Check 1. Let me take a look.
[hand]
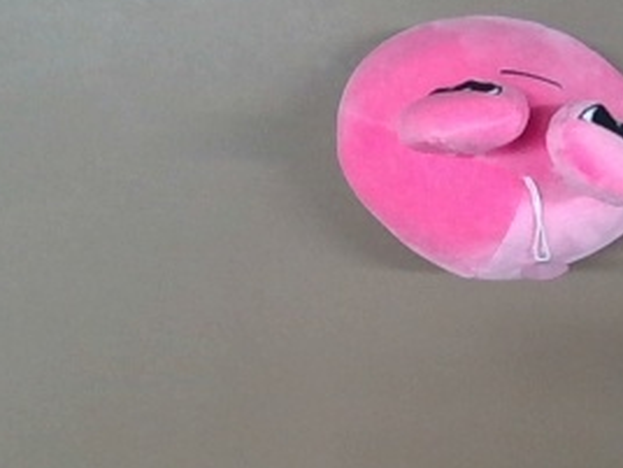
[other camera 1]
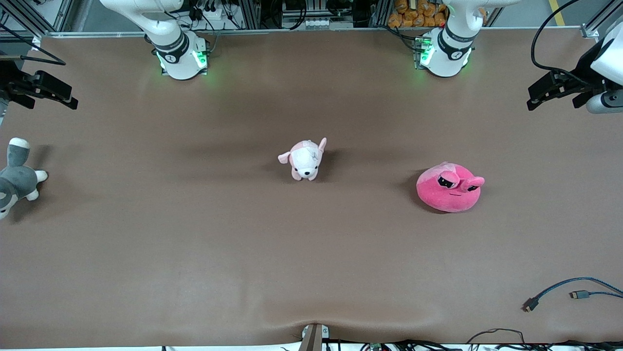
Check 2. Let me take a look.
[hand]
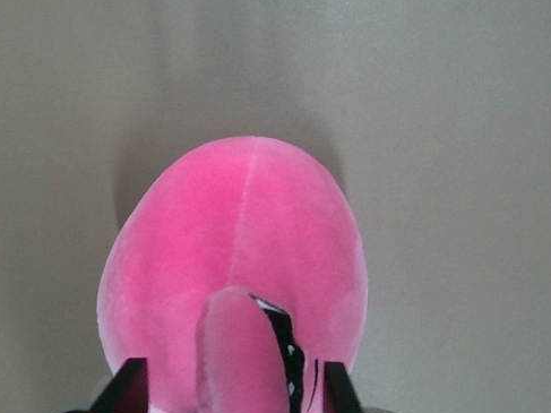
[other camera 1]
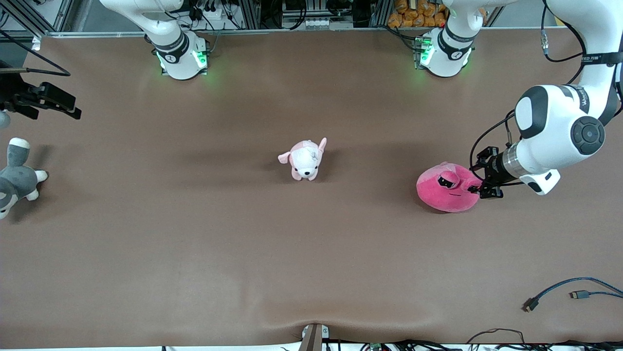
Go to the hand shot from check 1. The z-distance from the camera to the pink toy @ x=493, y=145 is 42 centimetres.
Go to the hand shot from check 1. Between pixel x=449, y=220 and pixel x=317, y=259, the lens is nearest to pixel x=449, y=220.
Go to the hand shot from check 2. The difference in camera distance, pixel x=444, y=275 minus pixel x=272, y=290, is 12 centimetres.
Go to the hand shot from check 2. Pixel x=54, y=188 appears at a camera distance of 29 centimetres.
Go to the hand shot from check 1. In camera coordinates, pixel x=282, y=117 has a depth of 60 centimetres.
